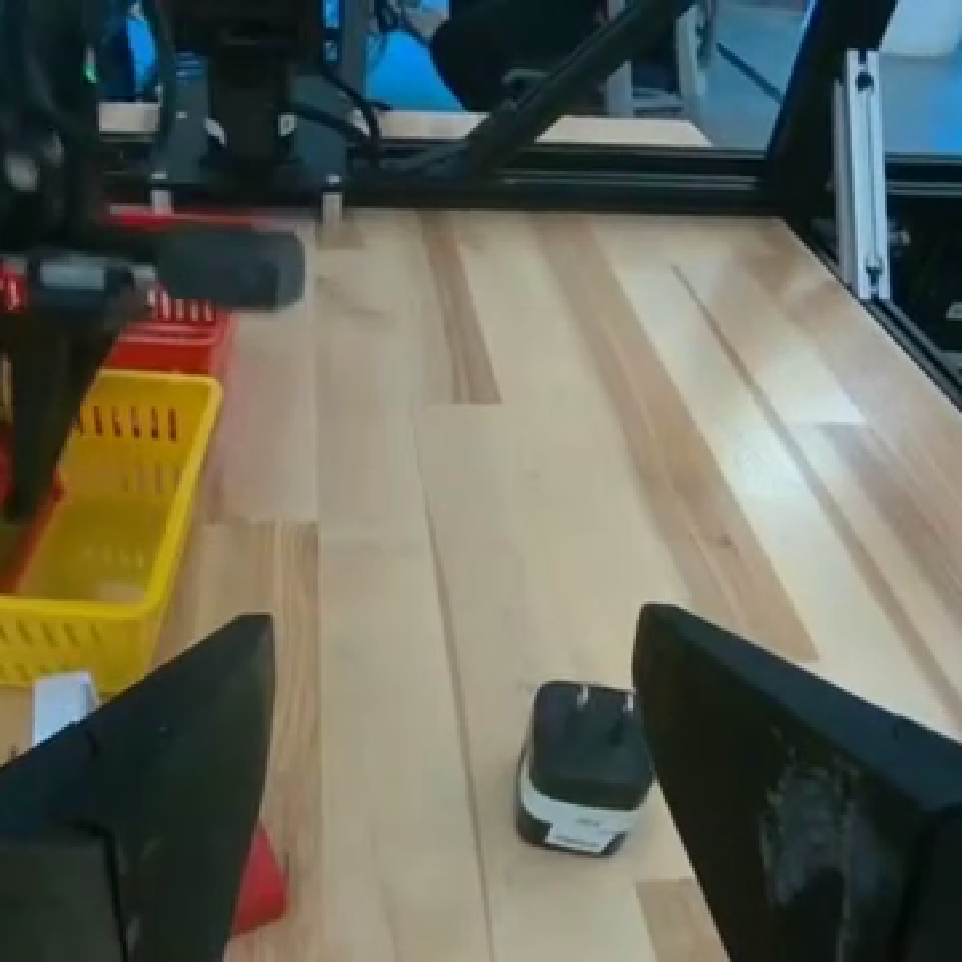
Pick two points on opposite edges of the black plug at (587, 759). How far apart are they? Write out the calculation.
True size ≈ 4.7 cm
Opposite edges: (572, 852), (600, 688)
Size in the image = √((600 - 572)² + (852 - 688)²) = 166 px
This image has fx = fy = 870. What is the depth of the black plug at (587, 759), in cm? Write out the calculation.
Depth = focal length · true size / size in the image = 870 · 4.7 / 166 = 24.6 cm
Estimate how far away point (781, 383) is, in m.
0.438
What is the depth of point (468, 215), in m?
0.571
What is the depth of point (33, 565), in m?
0.318
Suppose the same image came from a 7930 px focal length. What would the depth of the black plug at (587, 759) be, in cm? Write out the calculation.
Depth = focal length · true size / size in the image = 7930 · 4.7 / 166 = 224.5 cm
